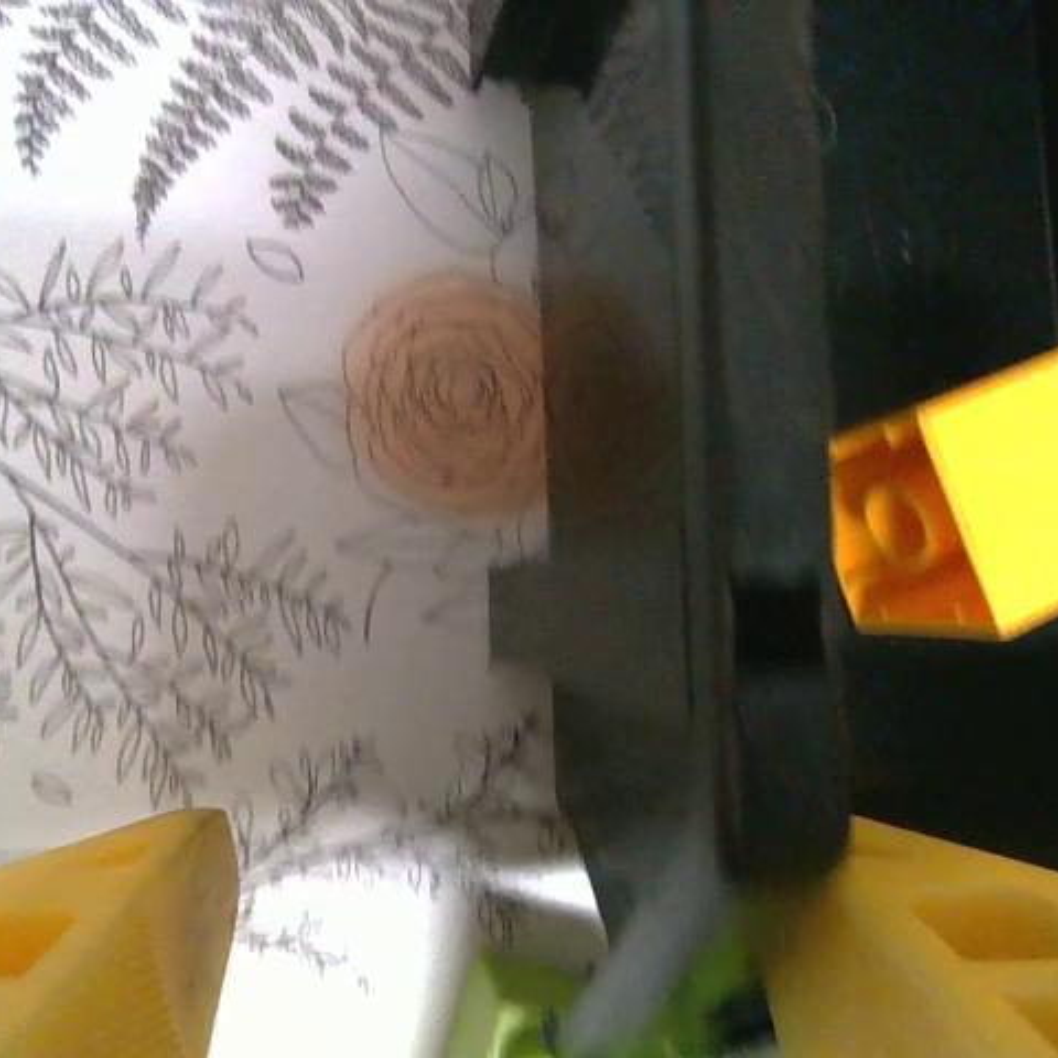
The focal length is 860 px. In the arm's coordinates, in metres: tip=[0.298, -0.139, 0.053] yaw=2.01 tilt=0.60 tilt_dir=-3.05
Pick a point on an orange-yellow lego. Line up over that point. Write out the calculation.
Orange-yellow lego: pixel (1003, 501)
Going straight down, the gripper lands at: (434, 783)
Error right in the image ≈ 0.072 m
Error up in the image ≈ 0.039 m
Image right, in the arm's axes = (cos(yaw), sin(yaw)) = (cos(2.01), sin(2.01)) = (-0.425, 0.905)
Image up, in the arm's axes = (-sin(yaw), cos(yaw)) = (-0.905, -0.425)
Move = error right * image right + error up * image up = 0.072 * (-0.425, 0.905) + 0.039 * (-0.905, -0.425) = (-0.066, 0.049) m
Goal = tip + move = (0.298, -0.139) + (-0.066, 0.049) = (0.232, -0.090) m
Distance to move = sqrt((-0.066)^2 + 0.049^2) = 0.082 m
Lined up before moving (within 0.02 m)? 0.082 >= 0.02, so no
